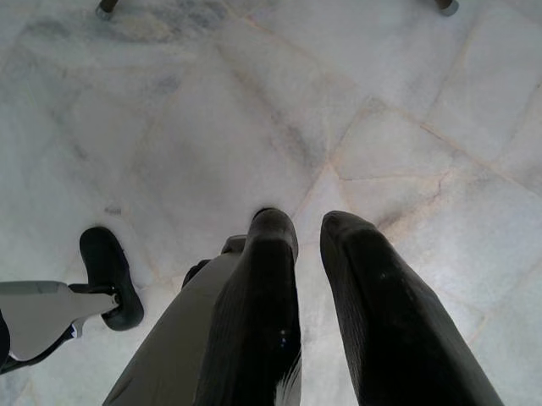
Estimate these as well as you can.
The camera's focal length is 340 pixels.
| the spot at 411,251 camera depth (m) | 0.62 |
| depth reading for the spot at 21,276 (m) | 0.65 |
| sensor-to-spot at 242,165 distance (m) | 0.63 |
